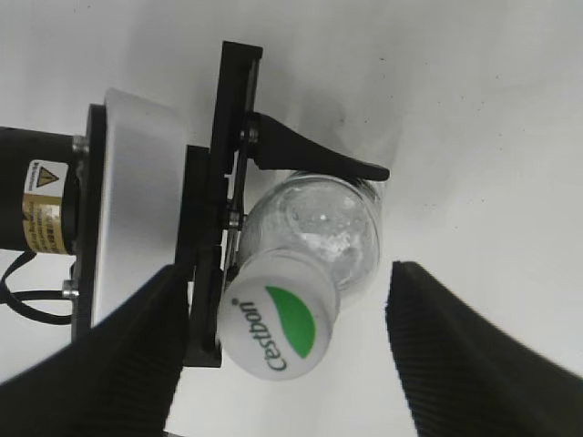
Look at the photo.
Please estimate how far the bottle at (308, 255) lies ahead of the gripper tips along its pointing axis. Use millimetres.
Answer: 5 mm
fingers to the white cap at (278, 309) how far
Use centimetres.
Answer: 1.3 cm
